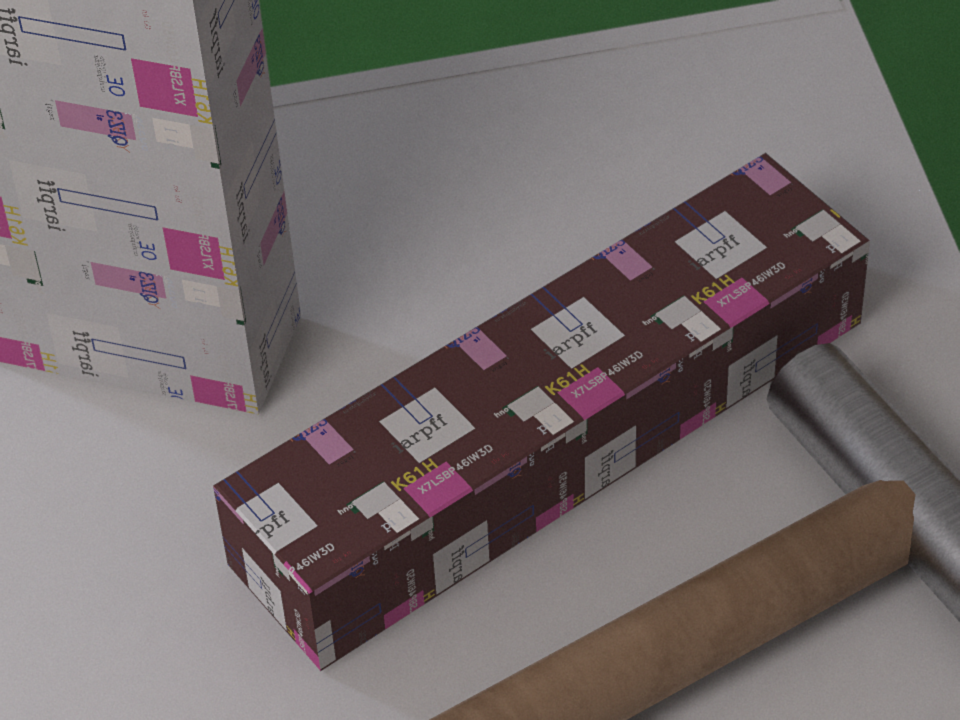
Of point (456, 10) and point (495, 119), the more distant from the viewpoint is point (456, 10).
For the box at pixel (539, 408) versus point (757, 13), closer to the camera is the box at pixel (539, 408).
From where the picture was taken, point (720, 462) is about 784 mm away.
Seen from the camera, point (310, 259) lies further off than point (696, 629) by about 122 mm.
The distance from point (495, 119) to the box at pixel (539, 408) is 157 mm.
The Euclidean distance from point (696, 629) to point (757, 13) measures 266 mm.
